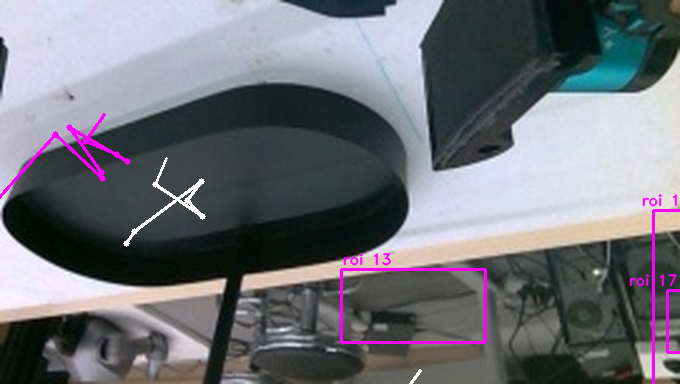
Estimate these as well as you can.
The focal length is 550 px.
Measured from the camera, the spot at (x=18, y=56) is 27.1 centimeters away.
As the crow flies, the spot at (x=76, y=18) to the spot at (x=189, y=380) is 301.4 centimeters.
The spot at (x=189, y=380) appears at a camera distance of 296.0 centimeters.
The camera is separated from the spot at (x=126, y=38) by 26.2 centimeters.
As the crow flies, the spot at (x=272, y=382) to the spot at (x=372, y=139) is 159.3 centimeters.
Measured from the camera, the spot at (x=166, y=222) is 41.8 centimeters away.
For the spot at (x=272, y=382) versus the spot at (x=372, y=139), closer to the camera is the spot at (x=372, y=139).
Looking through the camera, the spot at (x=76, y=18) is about 25.1 centimeters away.
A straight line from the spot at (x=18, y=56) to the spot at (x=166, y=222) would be 18.0 centimeters long.
